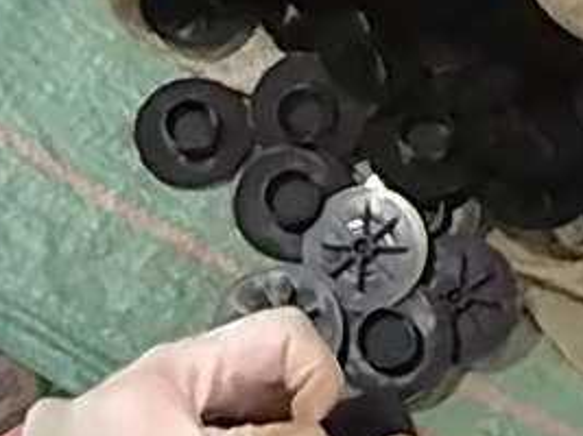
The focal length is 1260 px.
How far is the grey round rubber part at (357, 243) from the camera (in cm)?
52.2
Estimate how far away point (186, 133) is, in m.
0.549
